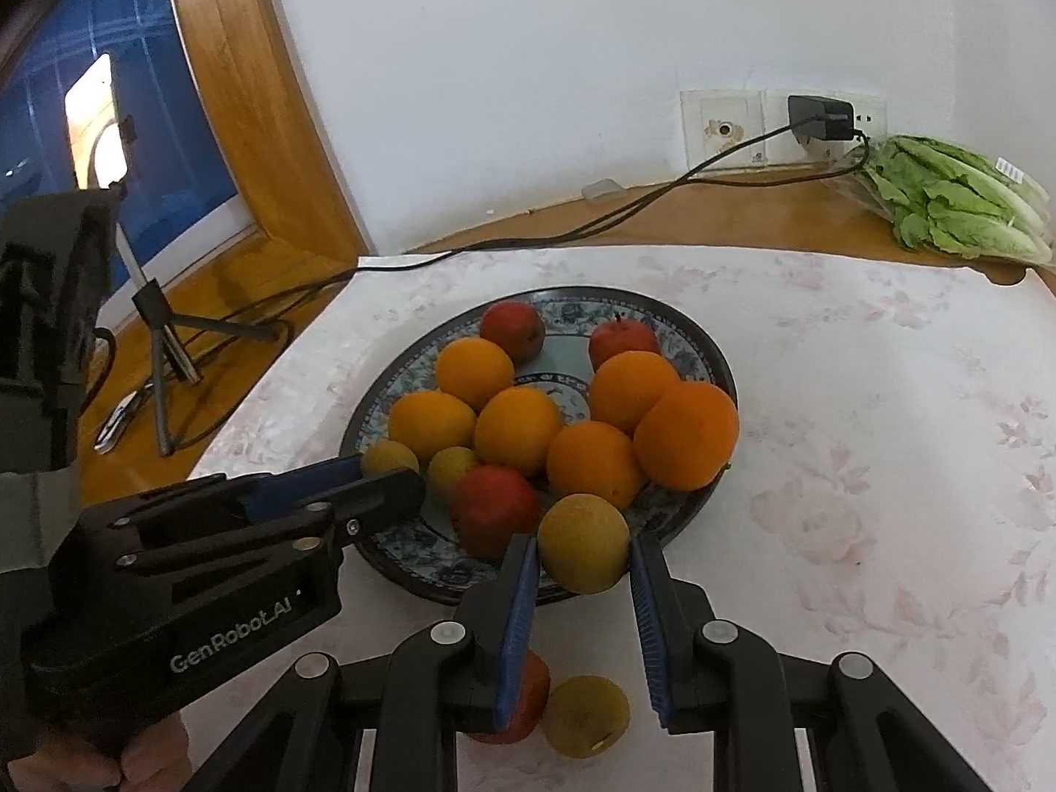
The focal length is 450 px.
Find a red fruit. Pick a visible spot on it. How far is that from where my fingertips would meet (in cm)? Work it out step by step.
Where the fingertips would meet: pixel (591, 555), depth: about 12.9 cm
Red fruit: pixel (494, 506), depth: about 14.1 cm
Forward = object depth - fingertip depth = 14.1 - 12.9 = 1.2 cm
Right of the fingertips: about -3.1 cm
Down from the fingertips: about -1.3 cm
Total distance = sqrt(forward^2 + right^2 + down^2) = sqrt(1.2^2 + (-3.1)^2 + (-1.3)^2) = 3.6 cm
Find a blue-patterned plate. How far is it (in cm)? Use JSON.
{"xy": [420, 555], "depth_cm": 15.7}
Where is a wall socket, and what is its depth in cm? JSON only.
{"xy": [718, 117], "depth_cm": 35.5}
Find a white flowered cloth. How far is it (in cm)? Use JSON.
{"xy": [939, 499], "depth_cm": 13.9}
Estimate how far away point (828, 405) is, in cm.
18.1
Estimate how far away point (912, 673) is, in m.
0.103
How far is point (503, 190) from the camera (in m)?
0.387
